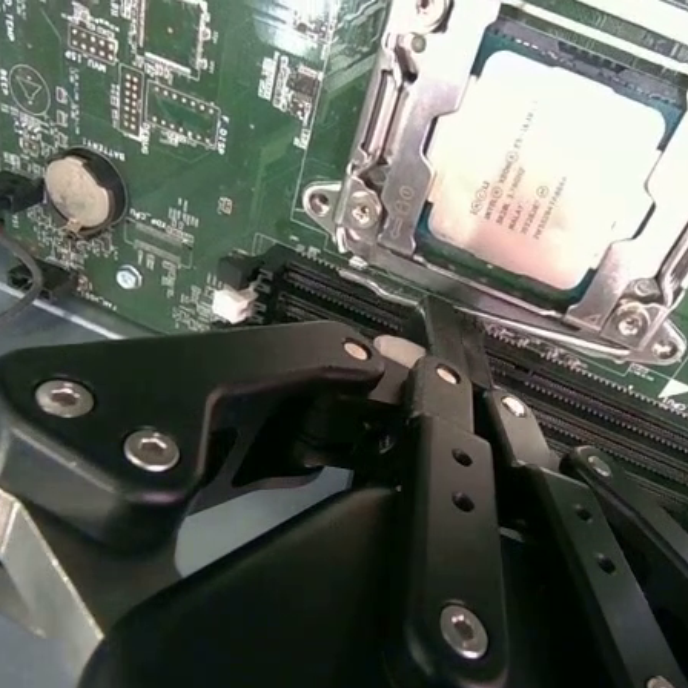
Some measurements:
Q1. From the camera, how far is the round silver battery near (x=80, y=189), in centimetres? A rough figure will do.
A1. Maybe 17 centimetres.

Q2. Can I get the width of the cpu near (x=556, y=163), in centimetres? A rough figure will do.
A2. I'd estimate 5 centimetres.

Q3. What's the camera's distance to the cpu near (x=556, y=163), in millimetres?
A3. 129 millimetres or so.

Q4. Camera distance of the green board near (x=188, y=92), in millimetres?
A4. It's about 150 millimetres away.

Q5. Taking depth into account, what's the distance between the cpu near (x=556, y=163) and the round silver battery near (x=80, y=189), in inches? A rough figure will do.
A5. I'd say 5 inches.

